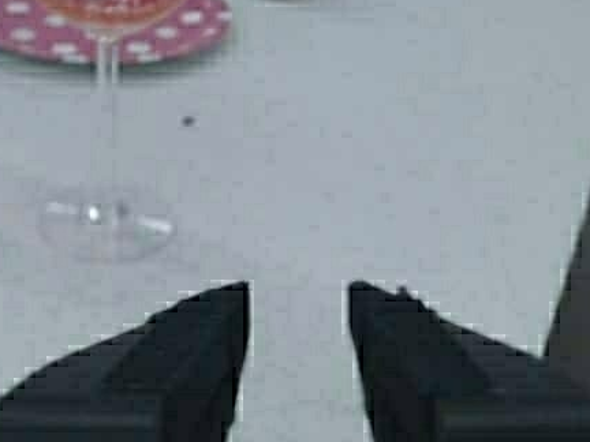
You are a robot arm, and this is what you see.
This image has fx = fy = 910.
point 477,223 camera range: 51.2cm.
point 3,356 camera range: 38.7cm.
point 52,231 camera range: 46.2cm.
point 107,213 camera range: 47.8cm.
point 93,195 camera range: 48.3cm.
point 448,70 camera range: 69.1cm.
